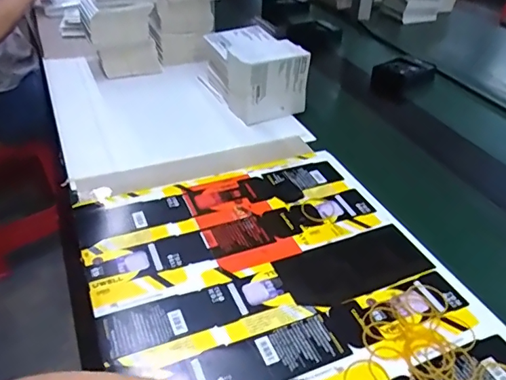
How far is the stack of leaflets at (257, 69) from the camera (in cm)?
89.2
